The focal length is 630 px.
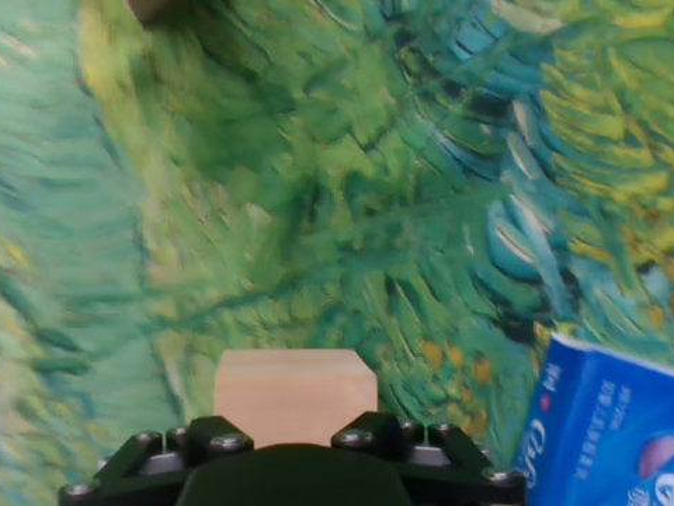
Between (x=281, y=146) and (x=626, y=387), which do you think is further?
(x=281, y=146)

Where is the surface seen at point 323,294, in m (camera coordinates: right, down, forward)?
(-0.006, 0.020, 0.300)

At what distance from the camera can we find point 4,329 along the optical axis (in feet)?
0.941

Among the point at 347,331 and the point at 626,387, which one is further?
the point at 347,331

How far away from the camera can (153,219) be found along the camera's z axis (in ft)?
0.956

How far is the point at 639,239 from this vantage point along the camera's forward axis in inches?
12.38

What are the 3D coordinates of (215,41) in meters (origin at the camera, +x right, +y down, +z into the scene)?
(-0.056, -0.098, 0.291)

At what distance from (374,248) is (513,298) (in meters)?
0.071

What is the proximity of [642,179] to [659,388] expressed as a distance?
4.03 inches

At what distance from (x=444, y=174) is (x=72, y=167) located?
0.174 metres

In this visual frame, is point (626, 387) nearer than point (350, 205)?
Yes

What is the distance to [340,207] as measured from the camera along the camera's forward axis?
0.984 feet

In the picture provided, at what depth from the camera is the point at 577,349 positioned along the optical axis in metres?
0.279

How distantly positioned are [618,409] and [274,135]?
18.9 cm

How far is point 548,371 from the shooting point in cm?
29.8

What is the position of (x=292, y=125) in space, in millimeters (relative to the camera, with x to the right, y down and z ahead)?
(-21, -60, 296)

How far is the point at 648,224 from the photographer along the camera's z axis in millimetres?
315

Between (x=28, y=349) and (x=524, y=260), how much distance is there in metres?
0.236

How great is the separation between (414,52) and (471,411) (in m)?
0.172

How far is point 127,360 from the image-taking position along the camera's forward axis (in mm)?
293

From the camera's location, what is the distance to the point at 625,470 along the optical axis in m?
0.268
